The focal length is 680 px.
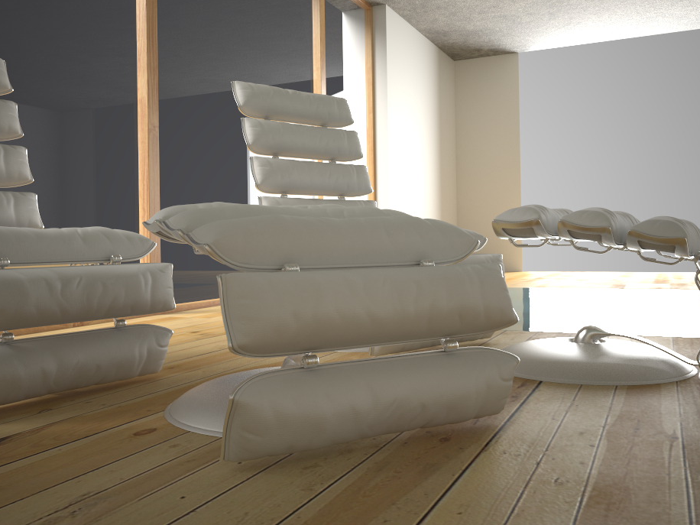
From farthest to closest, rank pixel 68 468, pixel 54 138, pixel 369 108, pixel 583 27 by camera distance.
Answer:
pixel 583 27 → pixel 369 108 → pixel 54 138 → pixel 68 468

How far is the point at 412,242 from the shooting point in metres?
1.28

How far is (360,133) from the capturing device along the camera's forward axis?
227 inches

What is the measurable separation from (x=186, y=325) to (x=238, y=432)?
2025 mm

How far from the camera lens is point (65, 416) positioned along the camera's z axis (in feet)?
4.60

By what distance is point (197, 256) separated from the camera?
376cm

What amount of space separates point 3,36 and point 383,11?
12.7 feet

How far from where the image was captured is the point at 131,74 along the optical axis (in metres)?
3.30

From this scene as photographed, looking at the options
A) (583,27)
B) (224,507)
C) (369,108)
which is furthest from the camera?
(583,27)

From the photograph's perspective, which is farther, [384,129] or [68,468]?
[384,129]

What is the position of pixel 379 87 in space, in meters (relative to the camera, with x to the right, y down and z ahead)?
(0.26, -1.55, 5.94)

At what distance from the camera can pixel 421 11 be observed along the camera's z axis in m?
6.10

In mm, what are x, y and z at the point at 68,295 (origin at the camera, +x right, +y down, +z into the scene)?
(-614, 71, 1486)

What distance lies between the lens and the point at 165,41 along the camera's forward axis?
352 centimetres

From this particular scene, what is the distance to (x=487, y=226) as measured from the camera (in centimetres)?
769

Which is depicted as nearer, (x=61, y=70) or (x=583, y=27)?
(x=61, y=70)

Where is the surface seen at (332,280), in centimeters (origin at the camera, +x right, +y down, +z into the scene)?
(-3, 3, 108)

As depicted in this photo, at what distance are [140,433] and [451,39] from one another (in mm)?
6433

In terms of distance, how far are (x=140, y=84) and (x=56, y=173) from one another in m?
0.71

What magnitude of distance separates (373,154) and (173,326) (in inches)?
134

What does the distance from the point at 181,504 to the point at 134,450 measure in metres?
0.28

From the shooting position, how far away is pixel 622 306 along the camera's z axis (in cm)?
343

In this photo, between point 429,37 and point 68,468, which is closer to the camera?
point 68,468
